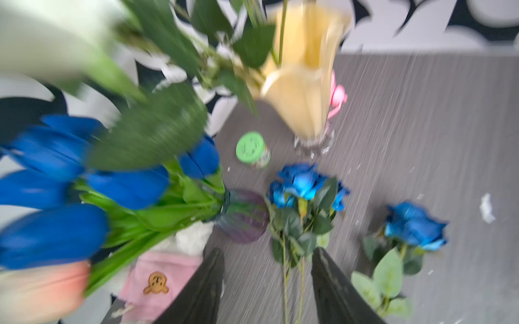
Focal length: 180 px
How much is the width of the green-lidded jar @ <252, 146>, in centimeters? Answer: I'd estimate 6.7 centimeters.
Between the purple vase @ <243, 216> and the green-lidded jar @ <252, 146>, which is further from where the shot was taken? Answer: The more distant is the green-lidded jar.
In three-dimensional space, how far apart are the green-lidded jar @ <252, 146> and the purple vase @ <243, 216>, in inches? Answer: approx 5.9 inches
